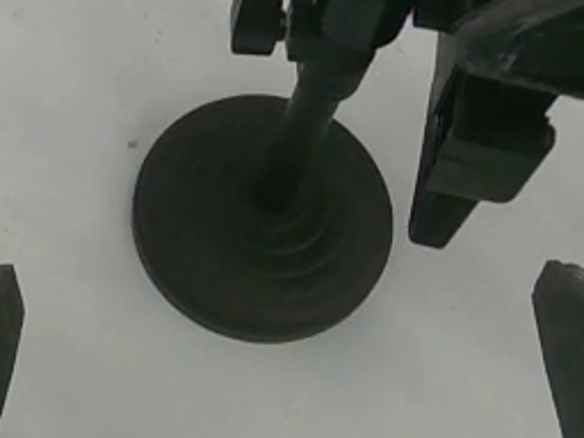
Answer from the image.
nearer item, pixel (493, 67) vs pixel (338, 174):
pixel (493, 67)
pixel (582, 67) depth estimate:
17.5cm
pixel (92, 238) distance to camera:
37.1cm
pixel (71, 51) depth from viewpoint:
40.6cm
